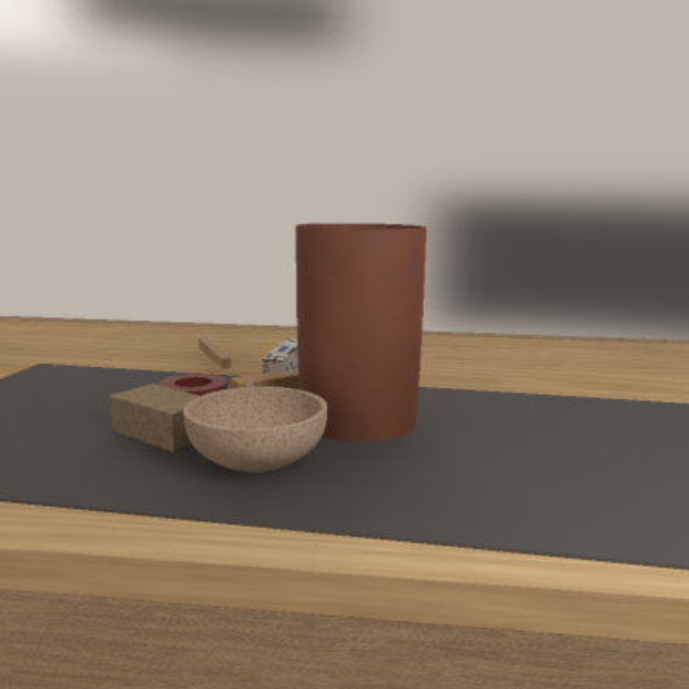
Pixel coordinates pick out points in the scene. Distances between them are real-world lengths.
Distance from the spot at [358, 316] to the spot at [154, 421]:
6.4 inches
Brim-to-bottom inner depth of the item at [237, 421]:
1.4 inches
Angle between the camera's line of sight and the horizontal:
13°
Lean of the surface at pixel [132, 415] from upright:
0°
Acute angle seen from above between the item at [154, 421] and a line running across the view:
36°
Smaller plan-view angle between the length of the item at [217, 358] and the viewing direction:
24°
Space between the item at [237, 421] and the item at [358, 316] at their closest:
0.6 inches
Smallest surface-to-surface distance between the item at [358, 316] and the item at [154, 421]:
2.6 inches
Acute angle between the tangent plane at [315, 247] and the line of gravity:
0°
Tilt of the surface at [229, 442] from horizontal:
83°
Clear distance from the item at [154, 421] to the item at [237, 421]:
0.4 inches
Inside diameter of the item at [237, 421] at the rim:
3.4 inches
